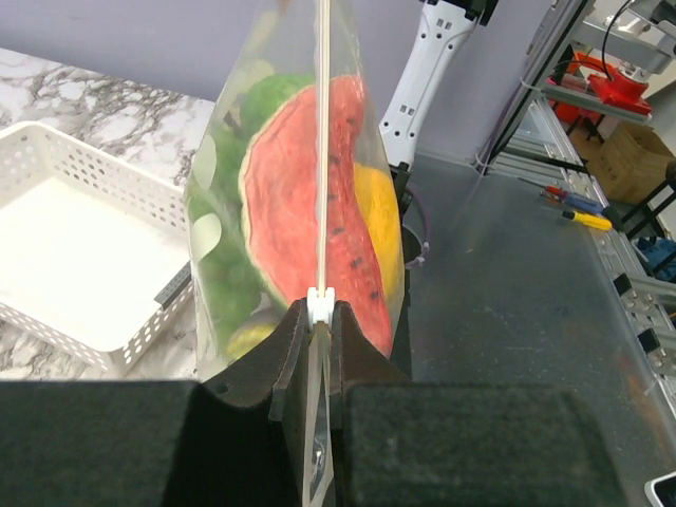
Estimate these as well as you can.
point (x=596, y=370) camera range (inches): 23.0
straight-line distance point (x=401, y=29) to the colourful toy food at (x=301, y=221) (inches): 25.2
more distant of point (x=26, y=49) / point (x=306, y=131): point (x=26, y=49)
camera depth of the colourful toy food at (x=301, y=221) (inches): 7.1
d(point (x=442, y=210), point (x=26, y=49)) (inches): 31.7
